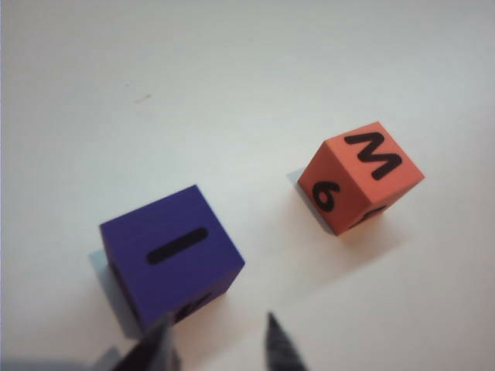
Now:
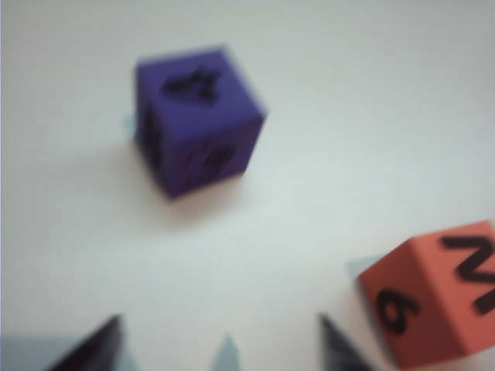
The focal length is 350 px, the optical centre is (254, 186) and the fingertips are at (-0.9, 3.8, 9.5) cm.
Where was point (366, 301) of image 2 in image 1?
[305, 196]
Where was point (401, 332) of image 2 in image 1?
[331, 208]
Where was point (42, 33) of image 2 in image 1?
out of view
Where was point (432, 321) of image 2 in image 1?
[348, 193]
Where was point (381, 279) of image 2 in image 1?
[312, 177]
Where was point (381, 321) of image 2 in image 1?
[317, 206]
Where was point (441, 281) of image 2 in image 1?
[348, 165]
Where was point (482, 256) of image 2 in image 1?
[375, 144]
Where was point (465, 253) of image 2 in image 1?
[364, 144]
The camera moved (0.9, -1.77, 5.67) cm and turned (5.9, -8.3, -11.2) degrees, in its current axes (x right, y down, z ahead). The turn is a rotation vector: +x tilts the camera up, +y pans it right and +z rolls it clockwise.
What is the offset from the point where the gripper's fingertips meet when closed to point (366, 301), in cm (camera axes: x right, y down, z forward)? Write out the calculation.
In image 1: (305, 196)
Lens distortion: small
With the camera's turn undone = (305, 196) rotated by (-5.9, 8.3, 11.2) degrees = (352, 248)
Shift in y = 248 - 301 = -53 px
Pixels from centre = 248 - 186 = 62 px
Depth = (focal length · move down - pixels from centre · move ahead) / shift = (350 · (-1.77) - 62 · 5.67) / (-53) = (-619.5 - 351.54) / (-53) = -971.04 / (-53) = 18.3 cm
Right of the camera = (x - centre x) · depth / focal length = (366 - 254) · 18.3 / 350 = 5.9 cm
Down from the camera = (y - centre y) · depth / focal length = (301 - 186) · 18.3 / 350 = 6.0 cm
Offset = (right, down, depth) - fingertips = (5.9, 6.0, 18.3) - (-0.9, 3.8, 9.5) = (6.8, 2.2, 8.8) cm
Between the fingers? no
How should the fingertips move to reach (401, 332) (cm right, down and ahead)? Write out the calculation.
In image 1: (331, 208)
Lens distortion: small
With the camera's turn undone = (331, 208) rotated by (-5.9, 8.3, 11.2) degrees = (378, 267)
Shift in y = 267 - 332 = -65 px
Pixels from centre = 267 - 186 = 81 px
Depth = (focal length · move down - pixels from centre · move ahead) / shift = (350 · (-1.77) - 81 · 5.67) / (-65) = (-619.5 - 459.27) / (-65) = -1078.77 / (-65) = 16.6 cm
Right of the camera = (x - centre x) · depth / focal length = (401 - 254) · 16.6 / 350 = 7.0 cm
Down from the camera = (y - centre y) · depth / focal length = (332 - 186) · 16.6 / 350 = 6.9 cm
Offset = (right, down, depth) - fingertips = (7.0, 6.9, 16.6) - (-0.9, 3.8, 9.5) = (7.9, 3.1, 7.1) cm
Between the fingers? no
